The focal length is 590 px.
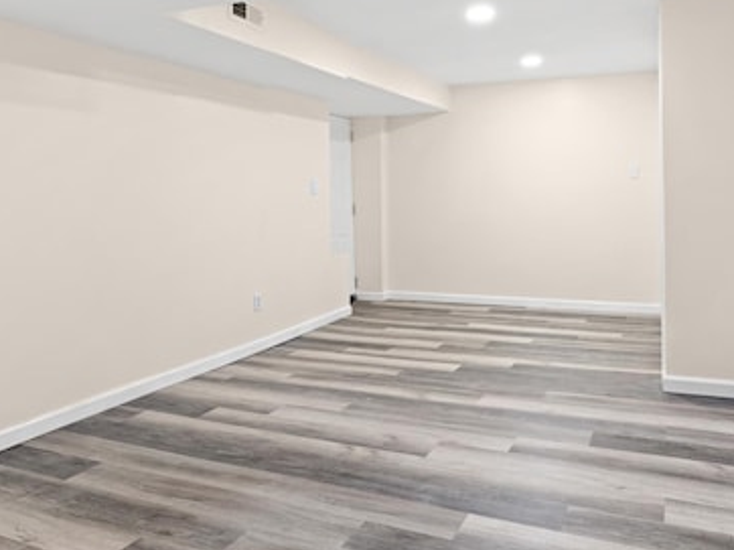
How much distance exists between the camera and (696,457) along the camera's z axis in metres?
2.64

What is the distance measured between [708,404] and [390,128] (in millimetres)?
4363

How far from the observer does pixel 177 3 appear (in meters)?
2.56

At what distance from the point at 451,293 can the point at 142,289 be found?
3.56 metres

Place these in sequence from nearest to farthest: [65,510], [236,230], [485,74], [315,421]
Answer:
1. [65,510]
2. [315,421]
3. [236,230]
4. [485,74]

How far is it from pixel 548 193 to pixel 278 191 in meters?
2.74

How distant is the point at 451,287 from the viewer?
6476mm

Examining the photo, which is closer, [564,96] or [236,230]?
[236,230]

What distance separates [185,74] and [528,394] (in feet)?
9.78

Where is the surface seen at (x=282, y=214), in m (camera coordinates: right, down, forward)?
(-0.68, -0.52, 4.94)

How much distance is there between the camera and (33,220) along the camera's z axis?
3123mm

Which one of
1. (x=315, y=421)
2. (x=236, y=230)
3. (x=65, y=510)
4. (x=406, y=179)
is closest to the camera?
(x=65, y=510)

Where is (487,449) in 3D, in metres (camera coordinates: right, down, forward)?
(0.57, 0.80, 2.84)

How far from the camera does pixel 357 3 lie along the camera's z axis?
138 inches

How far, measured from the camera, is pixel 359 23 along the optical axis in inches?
154

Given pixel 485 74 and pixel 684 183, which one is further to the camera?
pixel 485 74

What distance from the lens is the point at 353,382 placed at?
3.91 metres

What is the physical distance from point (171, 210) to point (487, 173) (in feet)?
11.2

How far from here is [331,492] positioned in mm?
2506

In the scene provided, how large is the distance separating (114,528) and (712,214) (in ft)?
10.9

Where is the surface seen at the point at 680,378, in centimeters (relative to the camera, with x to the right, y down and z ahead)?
(187, 61, 347)

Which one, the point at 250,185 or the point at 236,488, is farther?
the point at 250,185

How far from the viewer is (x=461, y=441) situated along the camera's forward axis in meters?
2.95
